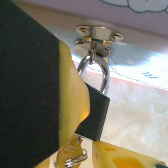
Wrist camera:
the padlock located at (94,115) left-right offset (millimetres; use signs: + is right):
12
